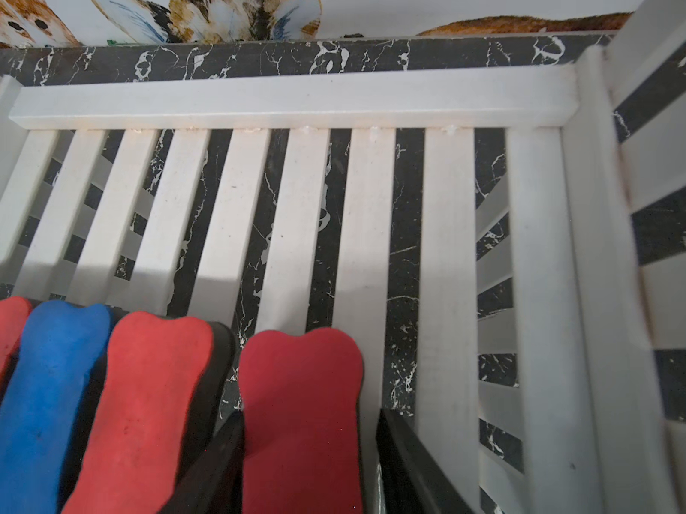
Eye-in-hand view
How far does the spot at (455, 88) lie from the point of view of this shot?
Roughly 12.7 centimeters.
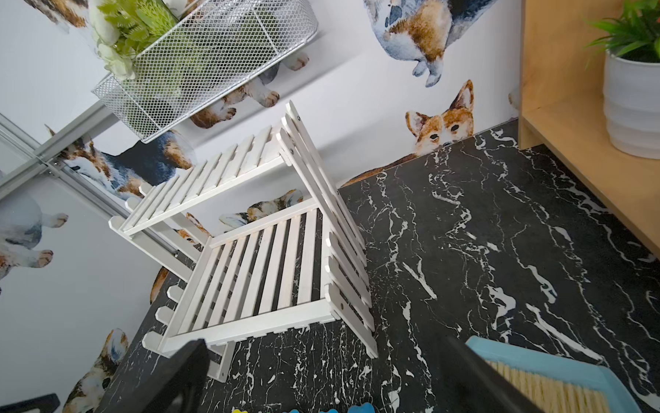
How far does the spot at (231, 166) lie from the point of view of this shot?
Roughly 32.1 centimeters.
